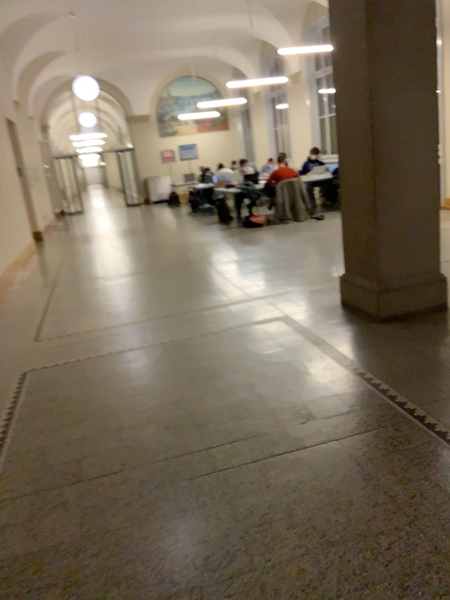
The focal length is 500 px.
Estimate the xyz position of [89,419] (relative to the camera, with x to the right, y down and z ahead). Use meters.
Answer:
(-0.78, 0.73, 2.90)

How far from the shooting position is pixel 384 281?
3.84 metres

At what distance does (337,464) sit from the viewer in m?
2.22

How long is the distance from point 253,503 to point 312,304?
2.59m

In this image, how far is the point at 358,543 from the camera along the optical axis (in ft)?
5.77

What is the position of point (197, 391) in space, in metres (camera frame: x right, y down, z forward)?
(-0.17, 0.60, 3.09)

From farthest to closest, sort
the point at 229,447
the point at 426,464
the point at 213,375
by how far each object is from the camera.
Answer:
the point at 213,375 → the point at 229,447 → the point at 426,464

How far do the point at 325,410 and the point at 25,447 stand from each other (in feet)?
5.32

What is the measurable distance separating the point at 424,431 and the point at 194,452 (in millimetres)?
1091

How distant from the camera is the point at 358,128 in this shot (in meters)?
3.63

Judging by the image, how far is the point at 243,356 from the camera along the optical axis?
354 centimetres

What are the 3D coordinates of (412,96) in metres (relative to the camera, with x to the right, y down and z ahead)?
(1.33, -1.39, 3.54)

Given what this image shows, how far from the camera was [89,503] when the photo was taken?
85.0 inches

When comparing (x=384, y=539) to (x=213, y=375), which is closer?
(x=384, y=539)

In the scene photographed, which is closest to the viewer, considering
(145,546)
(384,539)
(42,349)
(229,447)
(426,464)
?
(384,539)

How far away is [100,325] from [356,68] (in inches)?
118

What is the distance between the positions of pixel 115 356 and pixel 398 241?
91.2 inches

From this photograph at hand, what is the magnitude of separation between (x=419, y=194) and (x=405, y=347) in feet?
3.79

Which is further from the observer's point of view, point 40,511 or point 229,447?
point 229,447

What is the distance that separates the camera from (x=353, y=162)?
3734 millimetres

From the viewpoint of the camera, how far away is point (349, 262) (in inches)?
164

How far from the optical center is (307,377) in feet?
10.1
